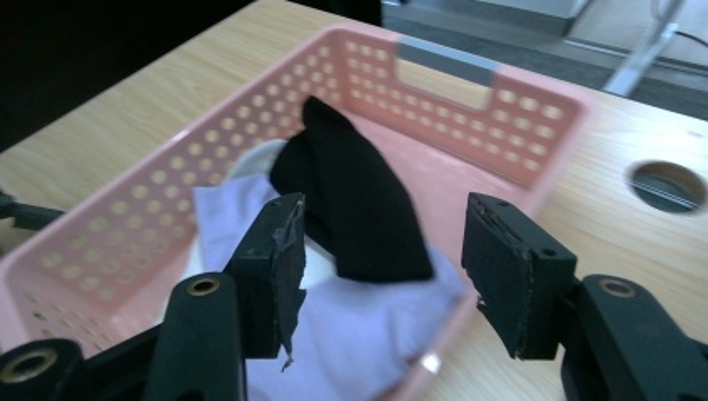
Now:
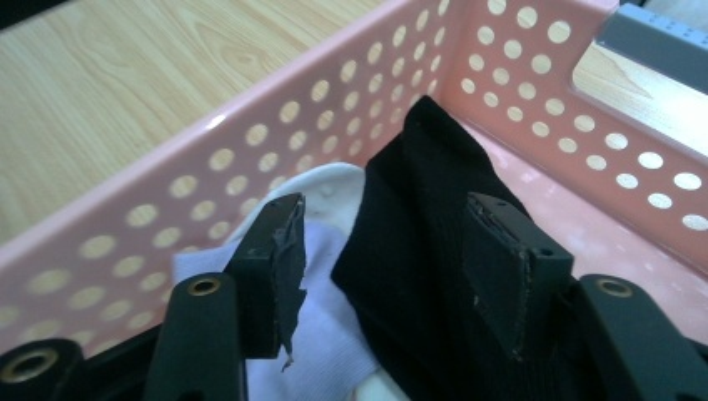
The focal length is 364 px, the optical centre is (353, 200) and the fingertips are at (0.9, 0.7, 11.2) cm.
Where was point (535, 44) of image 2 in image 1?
[374, 63]
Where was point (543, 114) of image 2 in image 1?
[393, 100]
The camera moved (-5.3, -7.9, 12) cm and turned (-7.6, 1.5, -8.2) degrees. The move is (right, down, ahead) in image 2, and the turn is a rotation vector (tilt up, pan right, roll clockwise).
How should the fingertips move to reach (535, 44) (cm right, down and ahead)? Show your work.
Same point in image 1: (374, 63)
Lens distortion: small
Corrected for the turn = (374, 63) rotated by (7.6, -1.5, 8.2) degrees = (390, 9)
Shift in x = 390 - 535 = -145 px
Pixels from centre = 390 - 353 = 37 px
Depth = (focal length * move right - pixels from centre * move ahead) / shift = (364 * (-5.3) - 37 * 12) / (-145) = (-1929.2 - 444) / (-145) = -2373.2 / (-145) = 16.4 cm
Right of the camera = (x - centre x) * depth / focal length = (535 - 353) * 16.4 / 364 = 8.2 cm
Down from the camera = (y - centre y) * depth / focal length = (44 - 200) * 16.4 / 364 = -7.0 cm
Offset = (right, down, depth) - fingertips = (8.2, -7.0, 16.4) - (0.9, 0.7, 11.2) = (7.3, -7.7, 5.2) cm
Would closing now pinch that exact spot? no
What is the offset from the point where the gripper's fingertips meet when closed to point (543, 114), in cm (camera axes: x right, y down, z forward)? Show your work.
Same point in image 1: (393, 100)
Lens distortion: small
Corrected for the turn = (393, 100) rotated by (7.6, -1.5, 8.2) degrees = (403, 53)
Shift in x = 403 - 543 = -140 px
Pixels from centre = 403 - 353 = 50 px
Depth = (focal length * move right - pixels from centre * move ahead) / shift = (364 * (-5.3) - 50 * 12) / (-140) = (-1929.2 - 600) / (-140) = -2529.2 / (-140) = 18.1 cm
Right of the camera = (x - centre x) * depth / focal length = (543 - 353) * 18.1 / 364 = 9.4 cm
Down from the camera = (y - centre y) * depth / focal length = (114 - 200) * 18.1 / 364 = -4.3 cm
Offset = (right, down, depth) - fingertips = (9.4, -4.3, 18.1) - (0.9, 0.7, 11.2) = (8.5, -5.0, 6.9) cm
Would closing now pinch that exact spot? no
